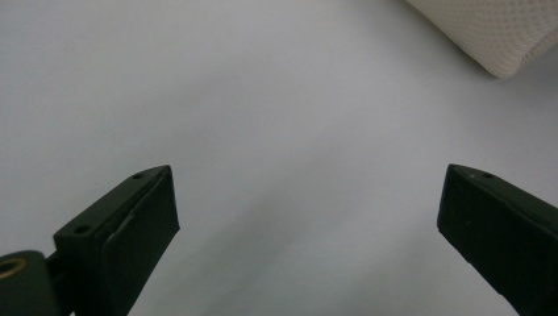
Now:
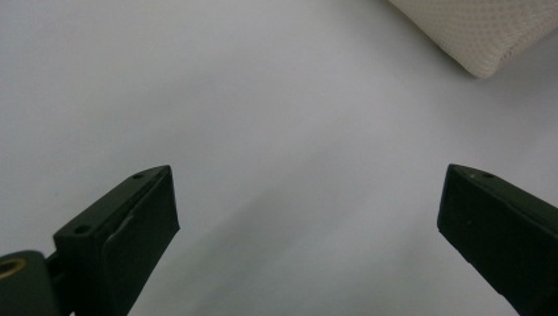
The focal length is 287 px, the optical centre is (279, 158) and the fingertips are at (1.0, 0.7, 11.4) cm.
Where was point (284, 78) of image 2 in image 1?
[297, 78]
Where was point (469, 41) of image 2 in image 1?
[489, 42]
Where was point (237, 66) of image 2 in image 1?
[249, 67]
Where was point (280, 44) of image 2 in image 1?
[294, 45]
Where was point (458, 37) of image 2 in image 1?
[479, 38]
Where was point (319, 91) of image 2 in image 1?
[332, 91]
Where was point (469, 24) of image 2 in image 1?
[489, 26]
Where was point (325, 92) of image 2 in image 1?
[339, 92]
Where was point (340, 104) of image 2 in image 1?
[353, 104]
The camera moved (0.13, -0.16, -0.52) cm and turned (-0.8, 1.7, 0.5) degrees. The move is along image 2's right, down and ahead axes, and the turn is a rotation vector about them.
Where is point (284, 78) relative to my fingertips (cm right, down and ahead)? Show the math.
Match in image 1: (297, 78)
Lens distortion: small
With the camera's turn undone = (297, 78) rotated by (0.8, -1.7, -0.5) degrees = (288, 74)
Parallax in x = 288 - 284 = 4 px, too small to triangulate
Depth ~ 18.6 cm
Right of the camera = (x - centre x) * depth / focal length = (284 - 279) * 18.6 / 287 = 0.3 cm
Down from the camera = (y - centre y) * depth / focal length = (78 - 158) * 18.6 / 287 = -5.2 cm
Offset = (right, down, depth) - fingertips = (0.3, -5.2, 18.6) - (1.0, 0.7, 11.4) = (-0.7, -5.9, 7.2) cm
Between the fingers? no
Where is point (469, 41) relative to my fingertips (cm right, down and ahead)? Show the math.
Match in image 1: (489, 42)
Lens distortion: small
With the camera's turn undone = (489, 42) rotated by (0.8, -1.7, -0.5) degrees = (476, 38)
Parallax in x = 476 - 469 = 7 px, too small to triangulate
Depth ~ 18.0 cm
Right of the camera ~ 12.1 cm
Down from the camera ~ -7.4 cm
Offset = (right, down, depth) - fingertips = (12.1, -7.4, 18.0) - (1.0, 0.7, 11.4) = (11.1, -8.1, 6.6) cm
Between the fingers? no
